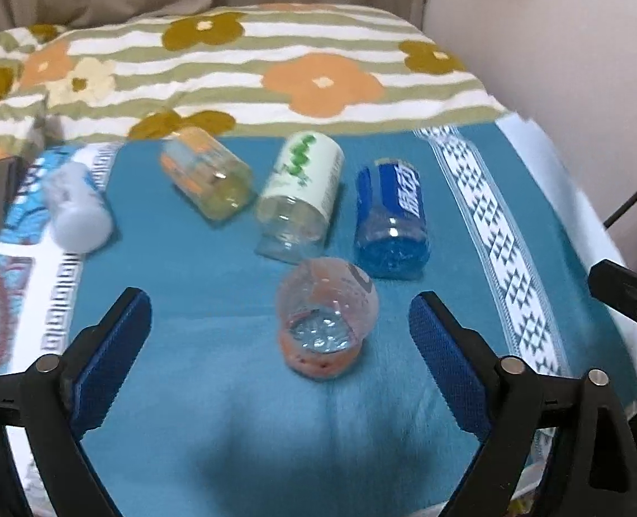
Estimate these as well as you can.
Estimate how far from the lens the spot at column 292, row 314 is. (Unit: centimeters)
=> Around 19.0 centimeters.
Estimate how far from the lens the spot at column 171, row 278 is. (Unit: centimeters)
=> Around 28.2 centimeters.
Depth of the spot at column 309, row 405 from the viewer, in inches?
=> Around 9.6 inches.
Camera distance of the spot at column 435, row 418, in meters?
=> Around 0.245 meters.
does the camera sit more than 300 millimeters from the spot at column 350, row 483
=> No.
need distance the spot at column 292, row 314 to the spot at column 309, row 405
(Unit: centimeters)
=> Around 9.8 centimeters.
